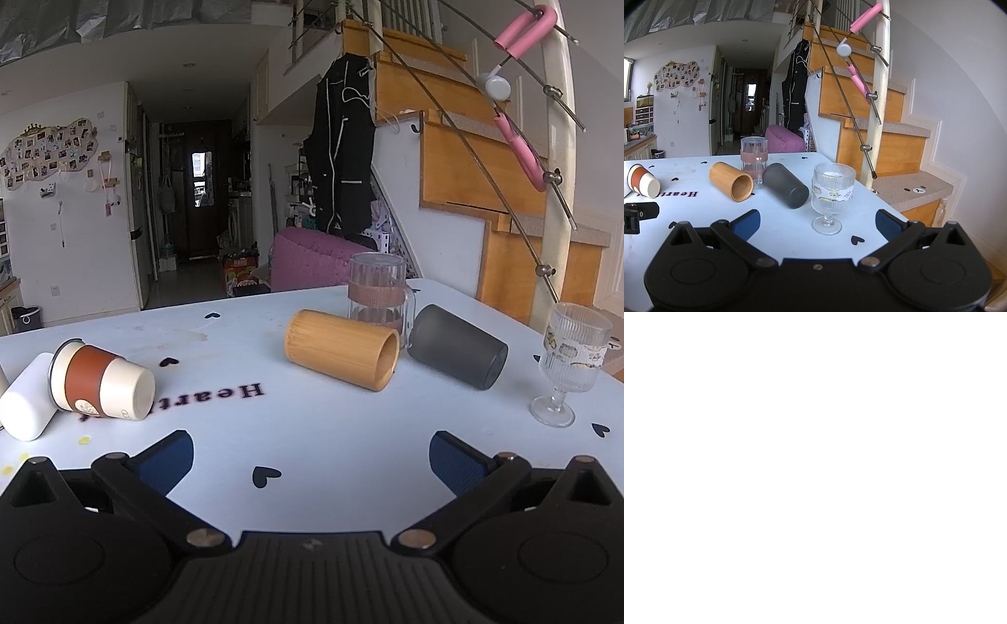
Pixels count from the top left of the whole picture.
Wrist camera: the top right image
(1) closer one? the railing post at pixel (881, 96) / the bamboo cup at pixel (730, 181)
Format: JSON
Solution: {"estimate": "bamboo cup"}
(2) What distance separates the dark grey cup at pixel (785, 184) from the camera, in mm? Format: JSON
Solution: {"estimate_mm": 377}
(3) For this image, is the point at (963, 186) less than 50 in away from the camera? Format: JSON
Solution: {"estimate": true}
